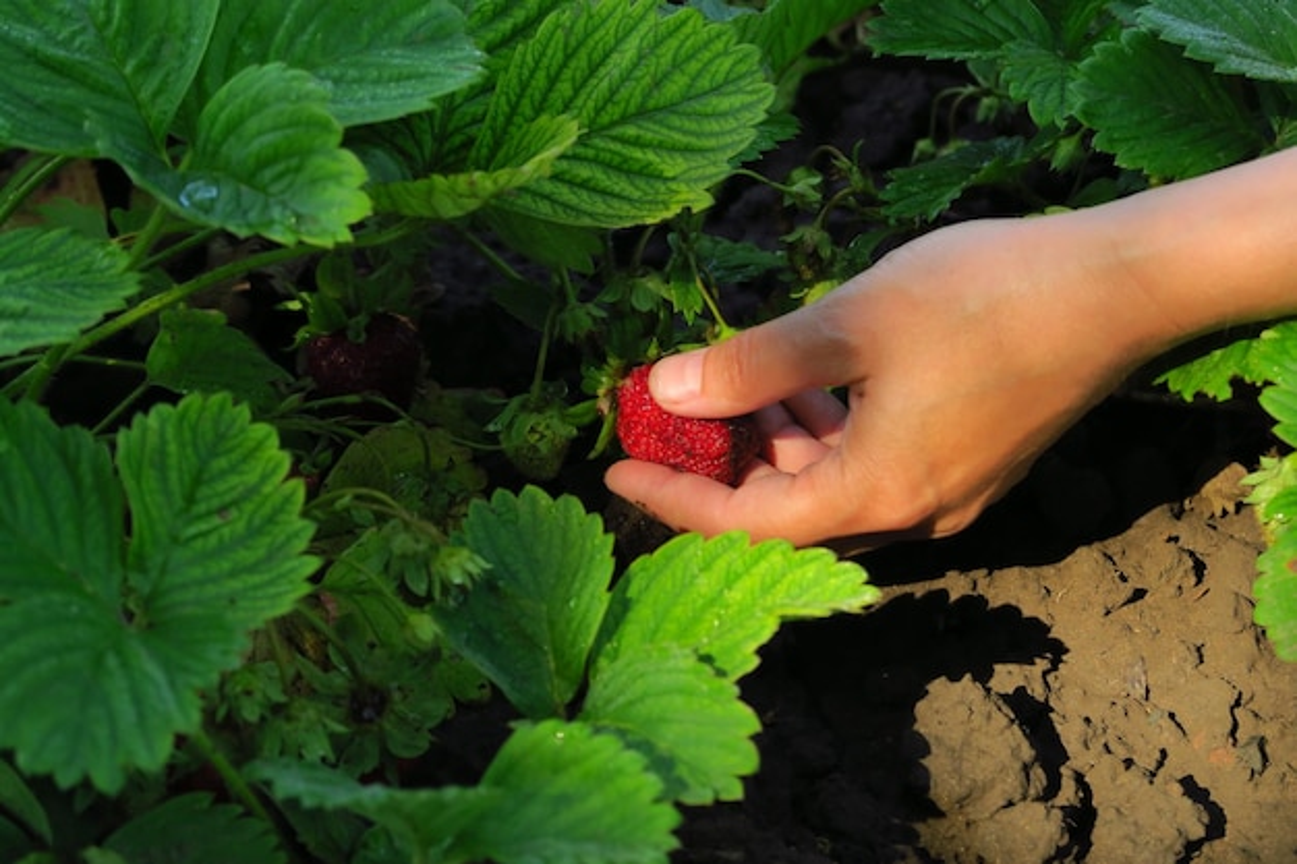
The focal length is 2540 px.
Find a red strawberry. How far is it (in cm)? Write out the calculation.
Position in the image: (682, 436)
Edges: (618, 409), (751, 463)
Span in pixels = √((751 − 618)² + (463 − 409)²) = 144 px
Physical span ≈ 4.0 cm
Distance = focal length × physical span ÷ span in pixels = 2540 × 4.0 ÷ 144 = 70.6 cm
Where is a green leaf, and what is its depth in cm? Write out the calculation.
Position in the image: (726, 597)
Edges: (606, 620), (865, 577)
Span in pixels = √((865 − 606)² + (620 − 577)²) = 263 px
Physical span ≈ 6.4 cm
Distance = focal length × physical span ÷ span in pixels = 2540 × 6.4 ÷ 263 = 61.8 cm
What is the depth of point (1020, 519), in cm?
75.4
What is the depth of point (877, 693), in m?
0.698
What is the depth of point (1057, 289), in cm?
67.3
